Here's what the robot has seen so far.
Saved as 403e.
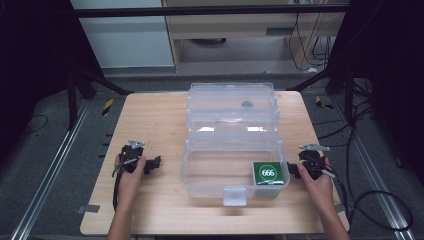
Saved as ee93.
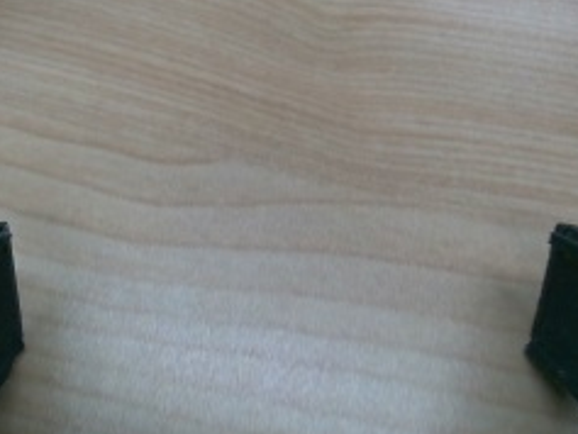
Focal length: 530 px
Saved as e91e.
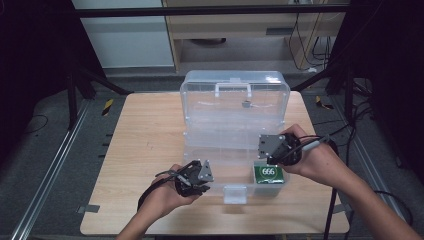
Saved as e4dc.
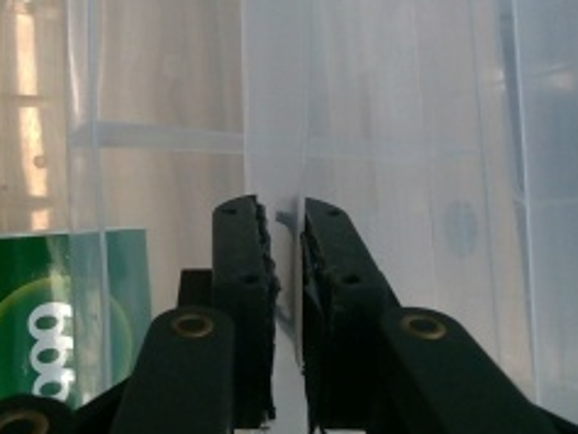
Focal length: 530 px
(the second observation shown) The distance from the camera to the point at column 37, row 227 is 0.101 metres.
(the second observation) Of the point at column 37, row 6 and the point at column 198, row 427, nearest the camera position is the point at column 198, row 427.
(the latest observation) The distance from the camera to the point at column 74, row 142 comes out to 0.258 metres.
